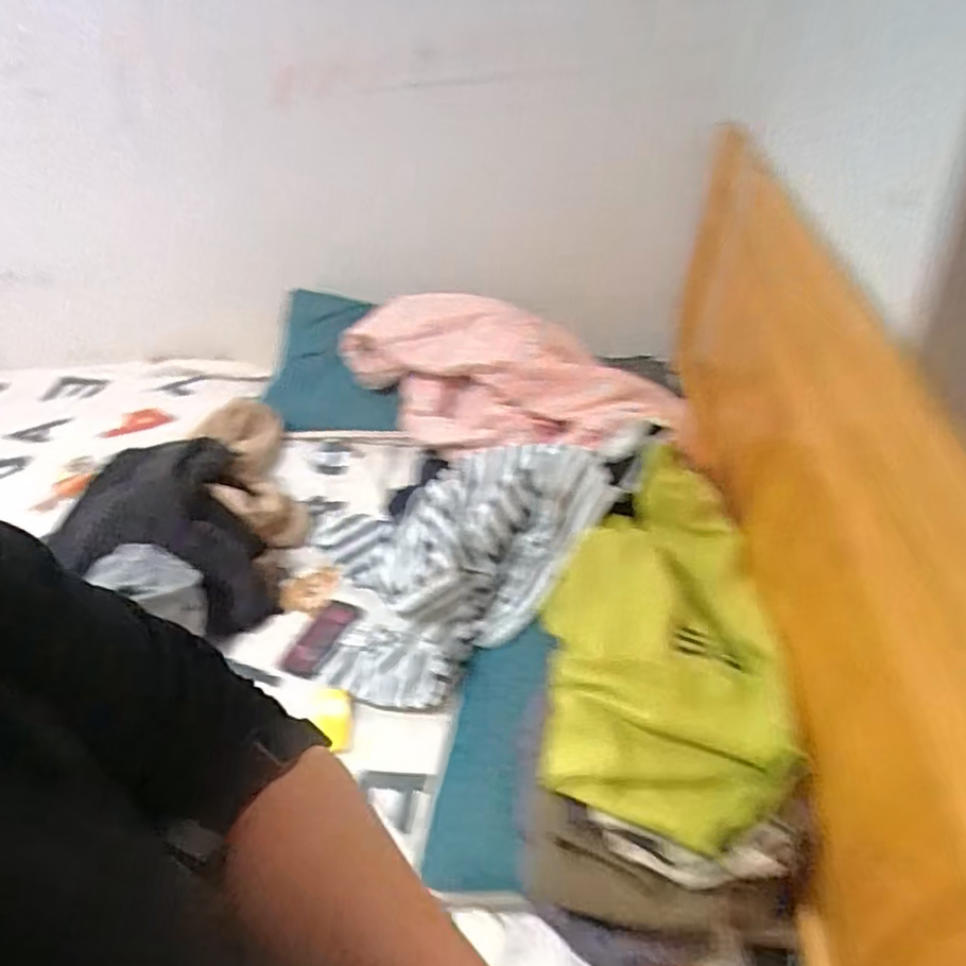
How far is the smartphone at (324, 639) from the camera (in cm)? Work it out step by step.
Edge pixels: (345, 602), (292, 676)
True size parallel to the image plane ≈ 15.1 cm
Size in the image = √((345 − 292)² + (676 − 602)²) = 91 px
Focal length ≈ 700 px
Distance = focal length × true size / size in the image = 700 × 15.1 / 91 = 116.2 cm
